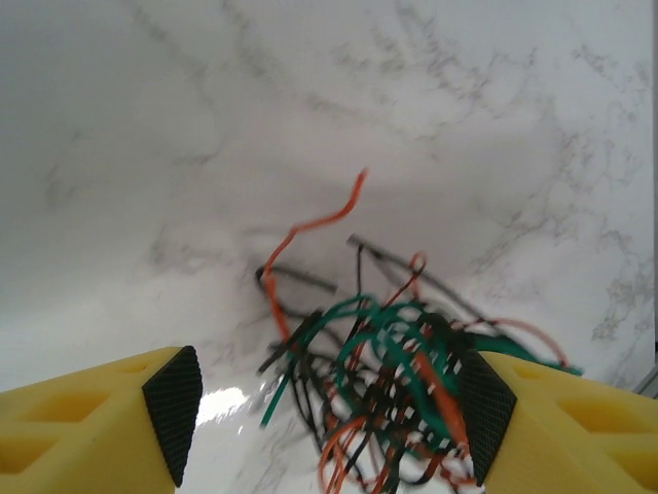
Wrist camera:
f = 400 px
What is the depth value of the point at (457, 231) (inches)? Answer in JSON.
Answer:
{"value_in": 9.9}
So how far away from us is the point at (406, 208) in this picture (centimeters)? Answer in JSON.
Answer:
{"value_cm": 22.5}
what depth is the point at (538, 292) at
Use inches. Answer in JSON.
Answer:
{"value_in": 12.5}
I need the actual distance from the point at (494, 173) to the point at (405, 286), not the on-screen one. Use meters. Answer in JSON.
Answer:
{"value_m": 0.111}
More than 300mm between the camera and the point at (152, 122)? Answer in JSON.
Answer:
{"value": false}
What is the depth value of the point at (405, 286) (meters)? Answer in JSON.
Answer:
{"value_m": 0.227}
